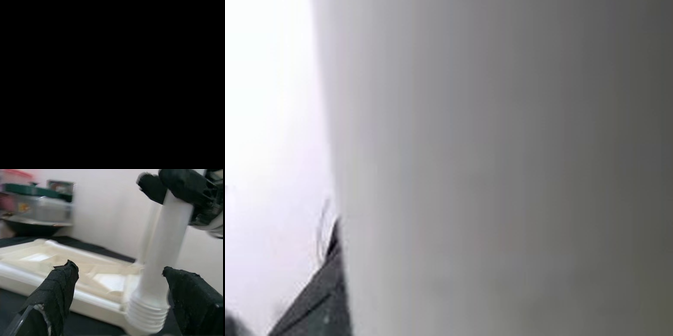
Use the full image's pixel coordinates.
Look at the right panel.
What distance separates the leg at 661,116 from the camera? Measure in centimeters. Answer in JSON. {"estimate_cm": 4.5}
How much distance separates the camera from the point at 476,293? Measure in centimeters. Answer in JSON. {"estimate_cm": 5.5}
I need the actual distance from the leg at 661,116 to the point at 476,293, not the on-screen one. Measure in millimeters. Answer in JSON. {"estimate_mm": 20}
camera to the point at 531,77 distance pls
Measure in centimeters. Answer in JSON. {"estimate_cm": 4.6}
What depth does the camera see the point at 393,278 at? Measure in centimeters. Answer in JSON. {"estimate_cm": 6.0}
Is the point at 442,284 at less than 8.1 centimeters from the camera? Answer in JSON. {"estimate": true}
